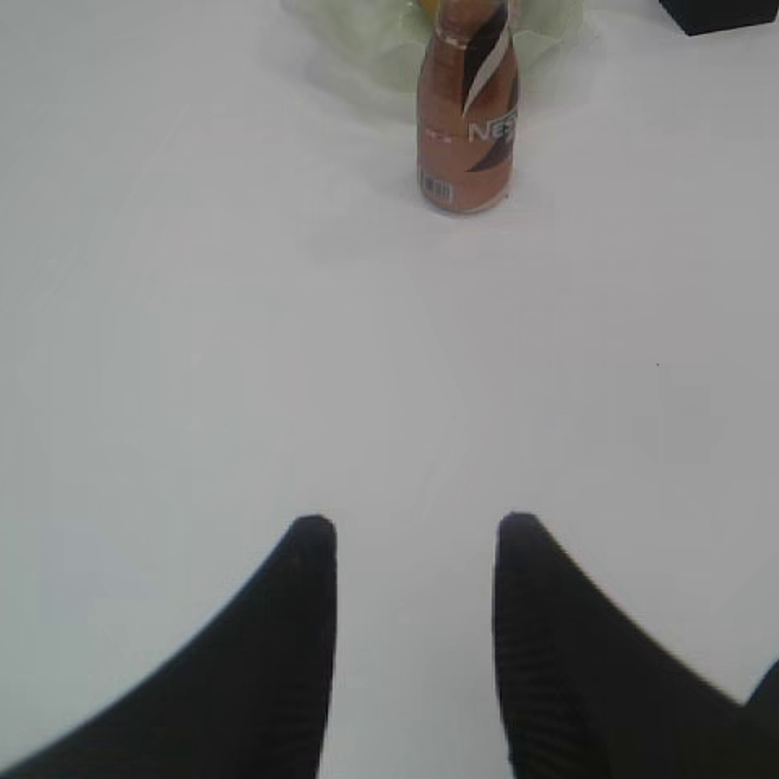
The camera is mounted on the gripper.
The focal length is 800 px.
Using the gripper's own axes, the move from the fingertips to the brown coffee bottle at (468, 122) is 1.3 inches to the right, 1.5 inches up and 13.9 inches forward.
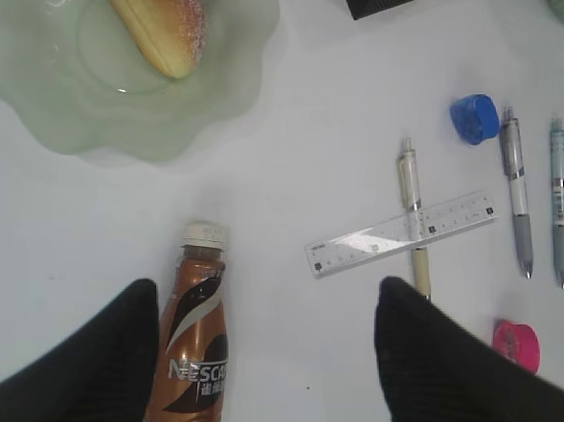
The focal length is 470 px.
Using the gripper's own axes, the move from the fingertips to the Nescafe coffee bottle at (192, 342) is 1.9 inches to the left, 5.7 inches down and 6.5 inches forward.
